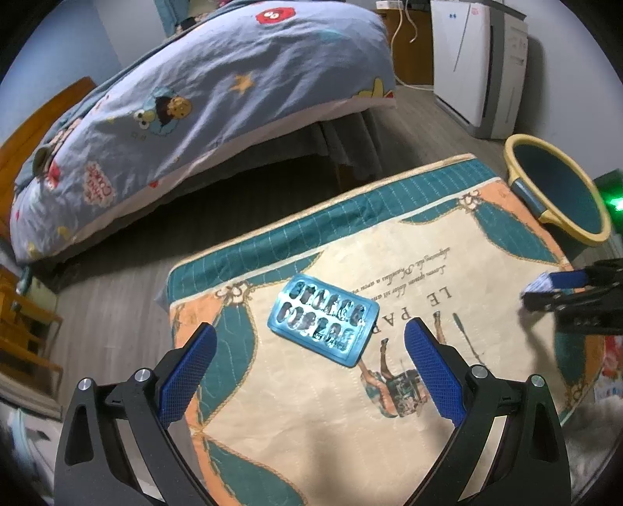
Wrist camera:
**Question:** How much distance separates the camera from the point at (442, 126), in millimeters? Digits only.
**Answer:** 759

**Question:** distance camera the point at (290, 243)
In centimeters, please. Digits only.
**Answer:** 27.8

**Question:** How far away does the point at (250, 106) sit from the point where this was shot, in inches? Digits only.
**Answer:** 14.3

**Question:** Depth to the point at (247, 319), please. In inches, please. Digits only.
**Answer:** 9.7

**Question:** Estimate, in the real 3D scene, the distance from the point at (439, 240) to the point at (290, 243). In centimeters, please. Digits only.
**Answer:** 17.4

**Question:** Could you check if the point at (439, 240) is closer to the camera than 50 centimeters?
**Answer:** yep

